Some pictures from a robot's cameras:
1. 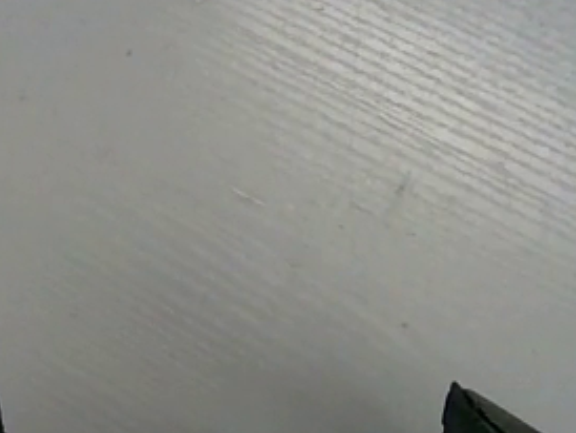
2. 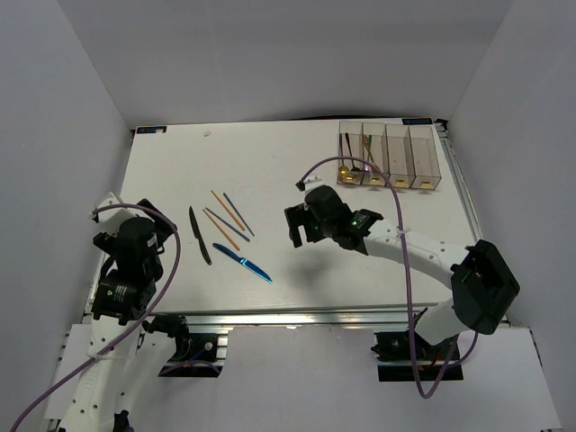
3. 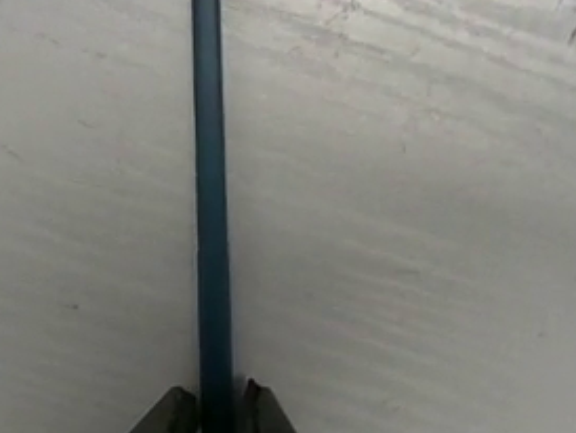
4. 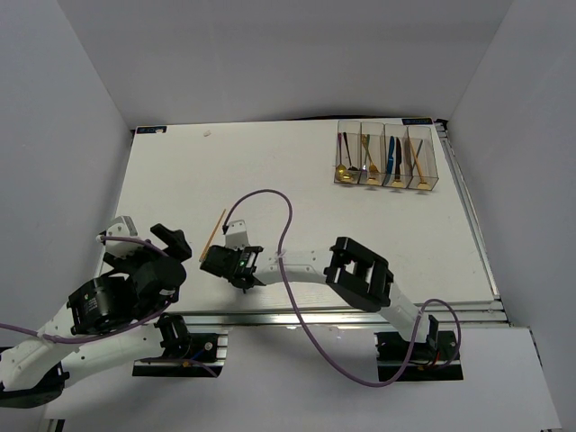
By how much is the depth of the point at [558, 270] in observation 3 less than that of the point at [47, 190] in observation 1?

4.7 inches

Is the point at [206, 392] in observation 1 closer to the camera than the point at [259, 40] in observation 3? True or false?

false

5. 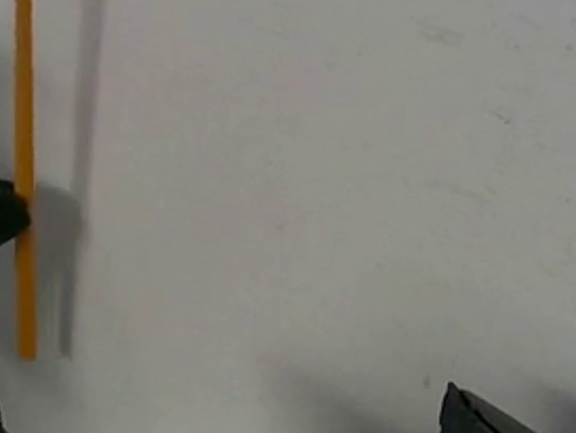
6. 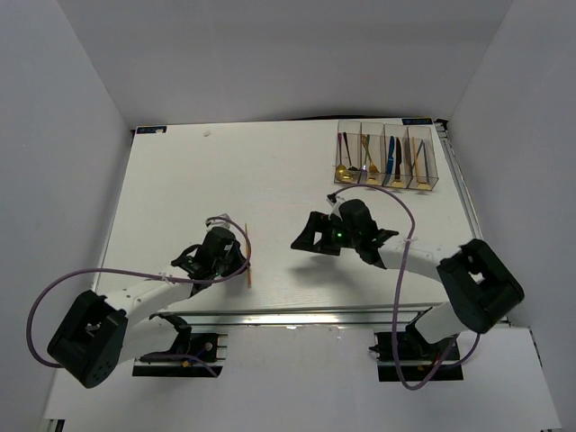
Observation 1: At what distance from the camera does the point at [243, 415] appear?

~9.9 inches

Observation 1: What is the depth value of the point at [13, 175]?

~10.2 inches

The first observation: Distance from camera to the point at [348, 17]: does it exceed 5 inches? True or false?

true

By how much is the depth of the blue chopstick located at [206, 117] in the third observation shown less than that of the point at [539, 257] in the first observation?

4.3 inches

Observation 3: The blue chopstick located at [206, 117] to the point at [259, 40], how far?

~0.6 inches

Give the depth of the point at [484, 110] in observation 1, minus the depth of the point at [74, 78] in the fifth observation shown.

-1.5 inches

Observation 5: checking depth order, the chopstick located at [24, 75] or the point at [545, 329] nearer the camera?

the point at [545, 329]

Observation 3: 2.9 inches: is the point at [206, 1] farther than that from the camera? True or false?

true

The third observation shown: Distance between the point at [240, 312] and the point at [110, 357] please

~0.9 inches

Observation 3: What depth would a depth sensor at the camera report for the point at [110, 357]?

~5.5 inches

